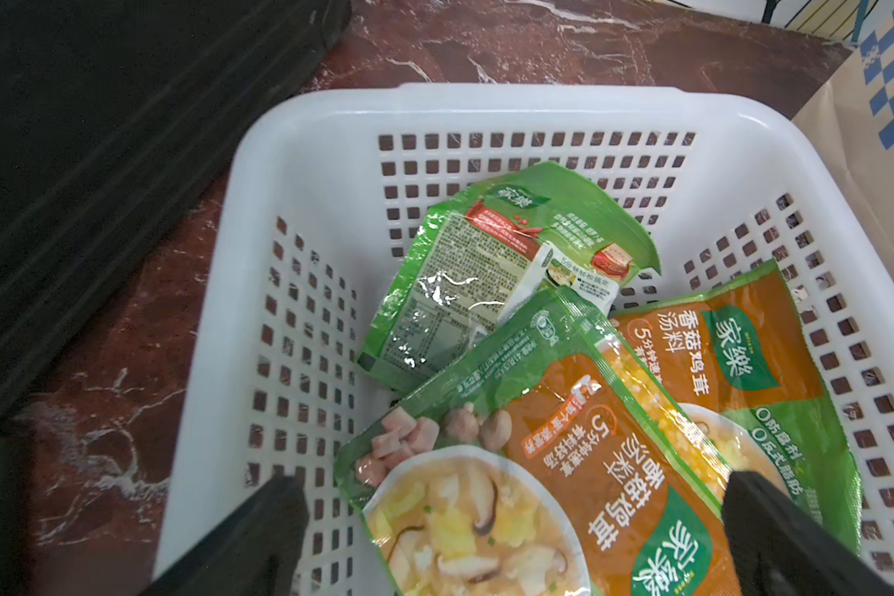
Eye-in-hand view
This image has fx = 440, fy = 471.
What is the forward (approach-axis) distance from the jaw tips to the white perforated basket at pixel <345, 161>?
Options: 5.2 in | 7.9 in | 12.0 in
5.2 in
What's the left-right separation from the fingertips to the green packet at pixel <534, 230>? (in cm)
Right 1.2 cm
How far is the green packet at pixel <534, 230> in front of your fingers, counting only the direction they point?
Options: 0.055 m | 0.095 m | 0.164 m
0.164 m
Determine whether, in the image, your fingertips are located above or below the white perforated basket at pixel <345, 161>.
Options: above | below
below
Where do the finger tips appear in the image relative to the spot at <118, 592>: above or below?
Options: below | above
above
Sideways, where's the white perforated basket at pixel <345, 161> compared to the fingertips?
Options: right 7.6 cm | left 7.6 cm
left 7.6 cm
